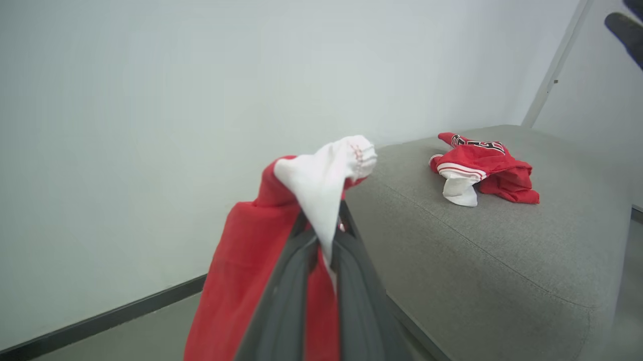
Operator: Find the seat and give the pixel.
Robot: (503, 261)
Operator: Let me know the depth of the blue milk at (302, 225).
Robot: No blue milk visible
